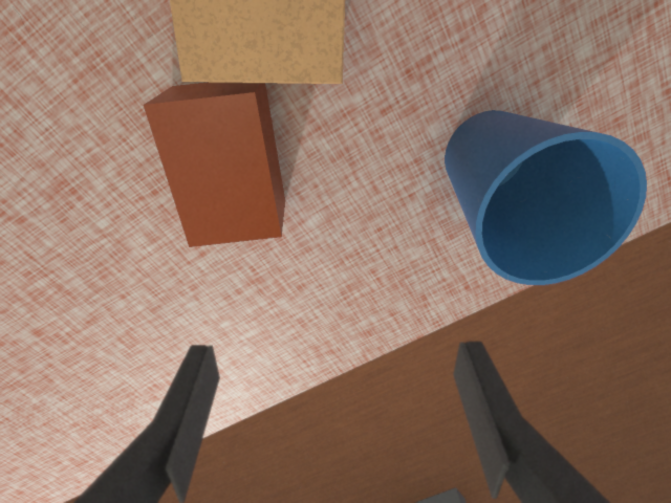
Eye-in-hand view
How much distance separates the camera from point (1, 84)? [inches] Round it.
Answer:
Approx. 9 in.
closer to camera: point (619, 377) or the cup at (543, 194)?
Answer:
The cup at (543, 194).
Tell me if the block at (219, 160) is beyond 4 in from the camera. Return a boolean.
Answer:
True
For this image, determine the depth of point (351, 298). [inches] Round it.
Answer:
Approx. 13 in.
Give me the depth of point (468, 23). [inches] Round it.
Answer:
Approx. 9 in.
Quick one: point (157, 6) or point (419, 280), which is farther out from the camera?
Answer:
Point (419, 280).
